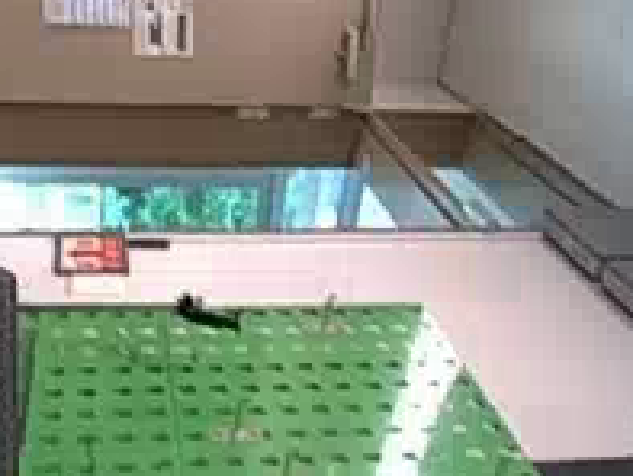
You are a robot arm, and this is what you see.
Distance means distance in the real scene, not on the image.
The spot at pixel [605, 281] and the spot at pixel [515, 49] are 113.6 centimetres apart.
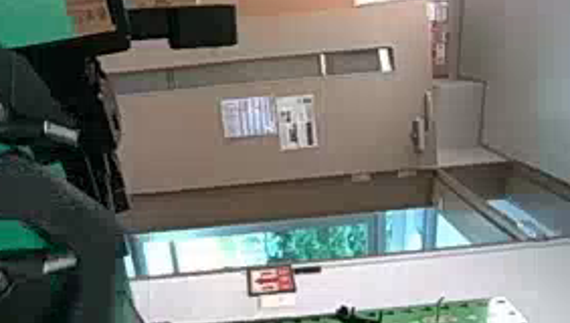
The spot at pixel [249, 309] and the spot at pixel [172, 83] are 163.9 centimetres apart.
